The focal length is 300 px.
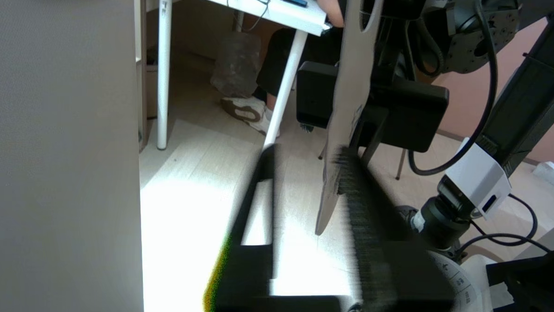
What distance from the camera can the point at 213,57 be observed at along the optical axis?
221.0 centimetres

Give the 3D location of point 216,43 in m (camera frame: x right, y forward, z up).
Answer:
(-0.429, 2.153, 0.787)

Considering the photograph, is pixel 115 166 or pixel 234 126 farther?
pixel 234 126

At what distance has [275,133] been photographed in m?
1.248

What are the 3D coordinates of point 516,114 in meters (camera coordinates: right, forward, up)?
(0.340, 0.420, 0.059)

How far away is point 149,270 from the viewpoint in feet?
3.129

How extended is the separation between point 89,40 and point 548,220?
2.473m

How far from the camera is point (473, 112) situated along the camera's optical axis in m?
2.215

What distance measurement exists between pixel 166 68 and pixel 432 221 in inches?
41.25

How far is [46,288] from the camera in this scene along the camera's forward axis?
36.3 centimetres

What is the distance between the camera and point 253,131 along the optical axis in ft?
5.572

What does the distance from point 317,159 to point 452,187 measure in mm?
1148

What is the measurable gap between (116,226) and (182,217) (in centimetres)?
71.7

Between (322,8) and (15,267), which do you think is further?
(322,8)

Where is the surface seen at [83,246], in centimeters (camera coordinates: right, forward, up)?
(-25.5, 39.5, -12.0)

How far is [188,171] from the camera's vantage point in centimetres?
131.8

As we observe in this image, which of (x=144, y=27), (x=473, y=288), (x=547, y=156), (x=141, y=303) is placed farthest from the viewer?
(x=547, y=156)

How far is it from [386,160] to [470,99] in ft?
3.073

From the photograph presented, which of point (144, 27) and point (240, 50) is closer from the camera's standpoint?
point (144, 27)

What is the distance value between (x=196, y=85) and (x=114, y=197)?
5.109 ft

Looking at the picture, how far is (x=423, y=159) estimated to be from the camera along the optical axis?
1964 mm

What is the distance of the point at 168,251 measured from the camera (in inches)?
40.14

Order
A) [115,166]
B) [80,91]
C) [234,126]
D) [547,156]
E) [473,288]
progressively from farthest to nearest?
1. [547,156]
2. [234,126]
3. [115,166]
4. [80,91]
5. [473,288]
